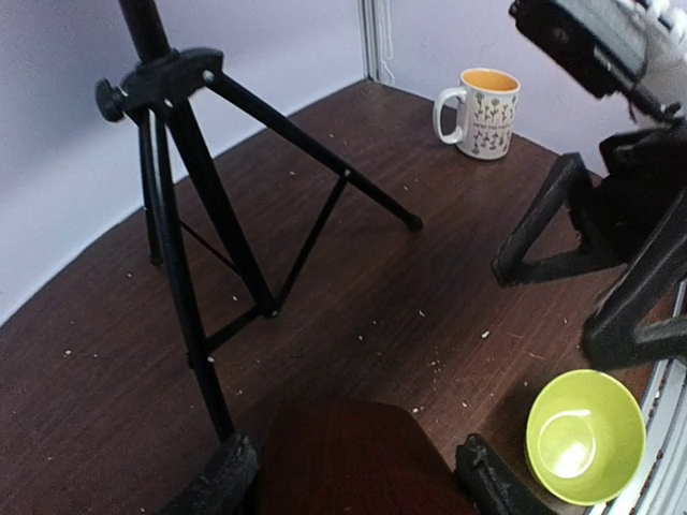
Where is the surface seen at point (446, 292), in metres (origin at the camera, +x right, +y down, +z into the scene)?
(0.100, 0.025, 0.376)

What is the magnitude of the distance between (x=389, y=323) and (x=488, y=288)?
117 millimetres

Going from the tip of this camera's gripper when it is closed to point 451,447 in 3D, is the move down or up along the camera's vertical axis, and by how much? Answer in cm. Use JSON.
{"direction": "down", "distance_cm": 10.1}

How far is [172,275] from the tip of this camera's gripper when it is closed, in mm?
143

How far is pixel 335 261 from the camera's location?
0.416m

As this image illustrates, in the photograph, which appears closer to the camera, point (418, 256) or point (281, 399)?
point (281, 399)

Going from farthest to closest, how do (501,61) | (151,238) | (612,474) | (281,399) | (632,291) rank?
(501,61) → (151,238) → (281,399) → (612,474) → (632,291)

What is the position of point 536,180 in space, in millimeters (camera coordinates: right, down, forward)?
(270, -129, 475)

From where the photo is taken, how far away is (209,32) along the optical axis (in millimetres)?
473

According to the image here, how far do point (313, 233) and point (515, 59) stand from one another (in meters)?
0.514

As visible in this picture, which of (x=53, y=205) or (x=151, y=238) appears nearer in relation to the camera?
(x=151, y=238)

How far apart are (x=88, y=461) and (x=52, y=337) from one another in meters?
0.205

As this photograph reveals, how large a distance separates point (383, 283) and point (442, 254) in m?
0.079

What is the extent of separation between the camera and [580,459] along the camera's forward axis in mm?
243

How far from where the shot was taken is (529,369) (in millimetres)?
311

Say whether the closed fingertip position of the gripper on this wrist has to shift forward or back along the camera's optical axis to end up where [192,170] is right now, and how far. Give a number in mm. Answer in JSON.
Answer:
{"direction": "forward", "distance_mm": 121}

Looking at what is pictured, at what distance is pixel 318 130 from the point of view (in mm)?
603

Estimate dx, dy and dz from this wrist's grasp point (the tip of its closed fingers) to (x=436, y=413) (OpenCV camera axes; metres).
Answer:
(0.074, 0.076, 0.205)

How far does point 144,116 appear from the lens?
0.510 ft

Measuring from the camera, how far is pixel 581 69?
0.360 ft

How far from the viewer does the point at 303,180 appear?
515 millimetres

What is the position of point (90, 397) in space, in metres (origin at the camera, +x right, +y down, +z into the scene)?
(-0.304, 0.150, 0.327)

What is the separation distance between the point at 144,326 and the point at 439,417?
344mm

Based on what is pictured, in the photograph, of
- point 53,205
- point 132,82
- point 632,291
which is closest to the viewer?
point 632,291

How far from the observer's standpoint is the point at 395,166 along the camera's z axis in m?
0.516

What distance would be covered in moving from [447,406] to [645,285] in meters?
0.257

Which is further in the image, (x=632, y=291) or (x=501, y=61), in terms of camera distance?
(x=501, y=61)
